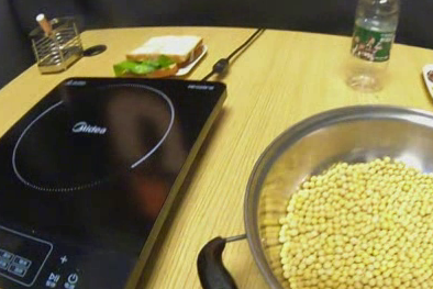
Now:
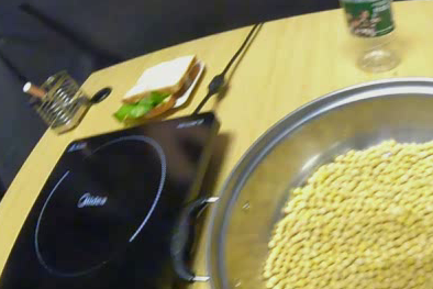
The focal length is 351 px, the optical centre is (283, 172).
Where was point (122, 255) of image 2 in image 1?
[117, 180]
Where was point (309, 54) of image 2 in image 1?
[304, 64]
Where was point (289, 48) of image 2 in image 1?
[287, 55]
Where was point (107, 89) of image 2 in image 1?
[101, 46]
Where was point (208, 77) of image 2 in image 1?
[211, 58]
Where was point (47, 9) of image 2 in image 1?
out of view
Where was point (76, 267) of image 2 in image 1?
[58, 185]
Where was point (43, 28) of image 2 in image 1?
out of view
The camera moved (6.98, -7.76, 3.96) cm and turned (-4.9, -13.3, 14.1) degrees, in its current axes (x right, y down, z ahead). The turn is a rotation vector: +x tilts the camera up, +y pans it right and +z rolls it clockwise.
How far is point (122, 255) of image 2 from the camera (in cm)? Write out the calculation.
Match in image 1: (117, 180)
Lens distortion: too large to triangulate
Estimated depth ≈ 29.5 cm
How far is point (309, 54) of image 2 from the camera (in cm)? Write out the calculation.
Match in image 1: (304, 64)
Lens distortion: too large to triangulate
Estimated depth ≈ 51.4 cm
